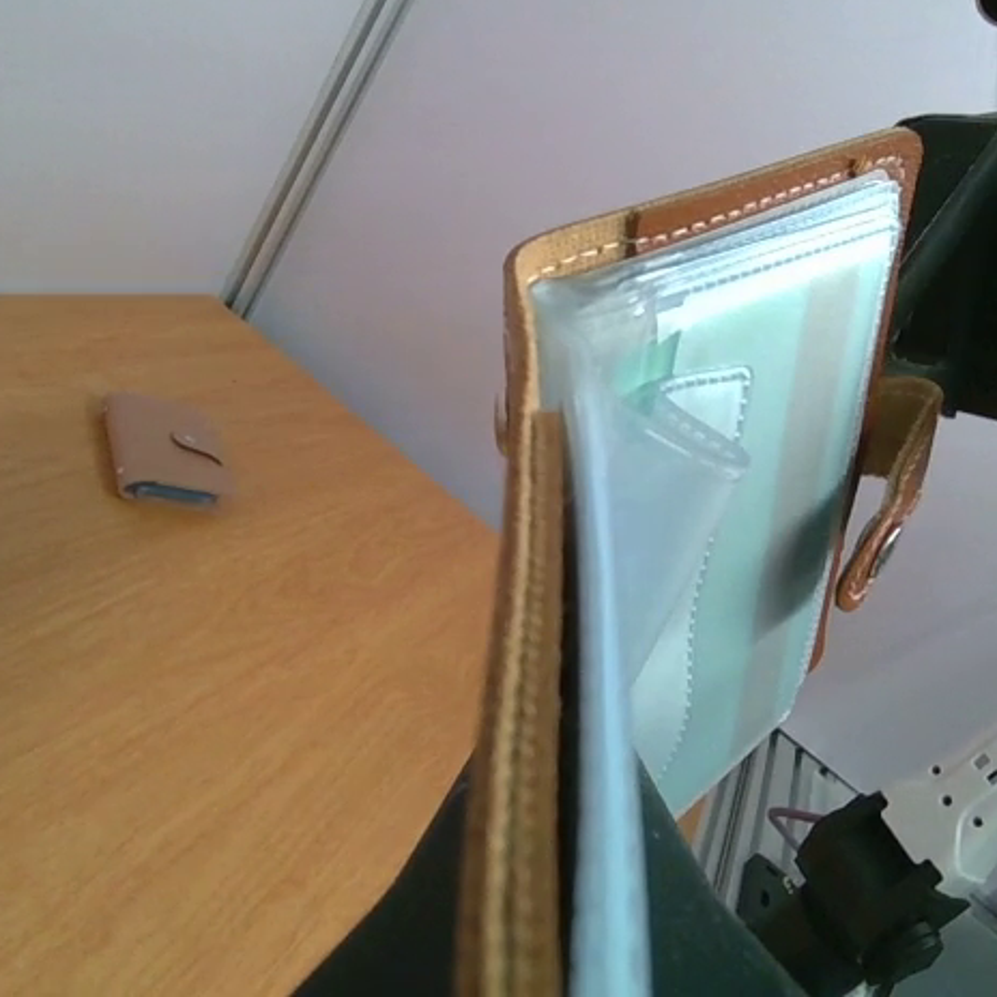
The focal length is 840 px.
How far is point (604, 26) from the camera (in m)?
0.76
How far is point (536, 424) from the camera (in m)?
0.08
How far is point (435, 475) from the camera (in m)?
0.90
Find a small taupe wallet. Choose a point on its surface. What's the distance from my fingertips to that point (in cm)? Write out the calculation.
Where the fingertips would meet: pixel (553, 773), depth ≈ 9.5 cm
Small taupe wallet: pixel (164, 443), depth ≈ 61.3 cm
Ahead = object depth - fingertip depth = 61.3 - 9.5 = 51.8 cm
Right of the fingertips ≈ -28.1 cm
Down from the fingertips ≈ -5.7 cm
Total distance = √(ahead² + right² + down²) = √(51.8² + (-28.1)² + (-5.7)²) = 59.2 cm
